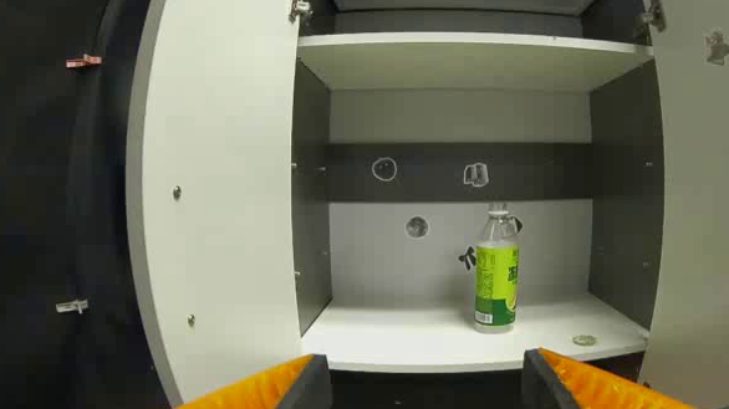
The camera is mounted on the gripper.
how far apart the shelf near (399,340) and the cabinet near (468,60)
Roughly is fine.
18 inches
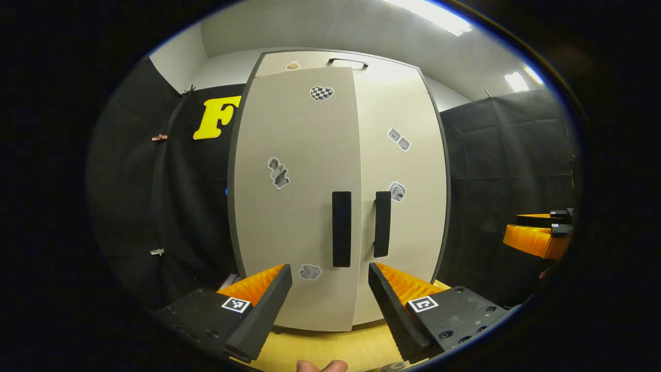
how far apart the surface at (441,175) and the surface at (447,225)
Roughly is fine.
6 inches
